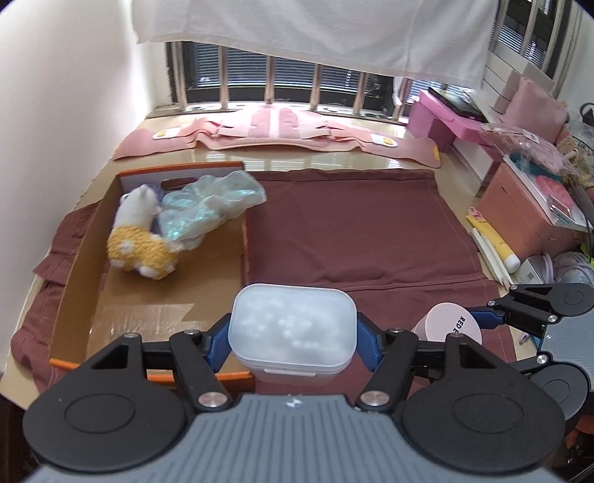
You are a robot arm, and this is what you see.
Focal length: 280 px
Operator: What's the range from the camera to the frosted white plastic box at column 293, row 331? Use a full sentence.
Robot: In this image, the depth of the frosted white plastic box at column 293, row 331 is roughly 12.6 centimetres.
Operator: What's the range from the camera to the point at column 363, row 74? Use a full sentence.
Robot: In this image, the depth of the point at column 363, row 74 is roughly 65.2 centimetres.
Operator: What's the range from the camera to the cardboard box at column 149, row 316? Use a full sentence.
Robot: In this image, the depth of the cardboard box at column 149, row 316 is roughly 31.2 centimetres.
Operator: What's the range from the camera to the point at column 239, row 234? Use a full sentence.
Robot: In this image, the depth of the point at column 239, row 234 is roughly 41.5 centimetres.
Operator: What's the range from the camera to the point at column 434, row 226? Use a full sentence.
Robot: In this image, the depth of the point at column 434, row 226 is roughly 46.6 centimetres.
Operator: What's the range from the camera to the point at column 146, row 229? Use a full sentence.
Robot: In this image, the depth of the point at column 146, row 229 is roughly 34.2 centimetres.
